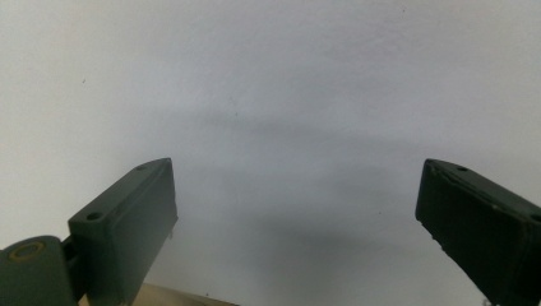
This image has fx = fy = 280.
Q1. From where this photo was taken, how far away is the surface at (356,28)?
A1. 5.0 in

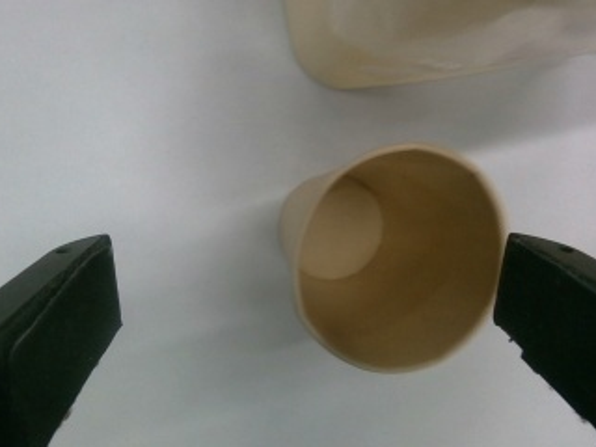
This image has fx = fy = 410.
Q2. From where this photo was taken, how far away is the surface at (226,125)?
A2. 7.4 in

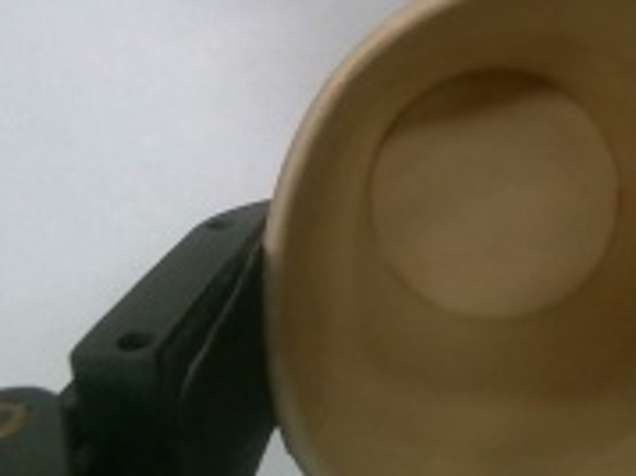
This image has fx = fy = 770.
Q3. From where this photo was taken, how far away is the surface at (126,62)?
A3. 11.6 in

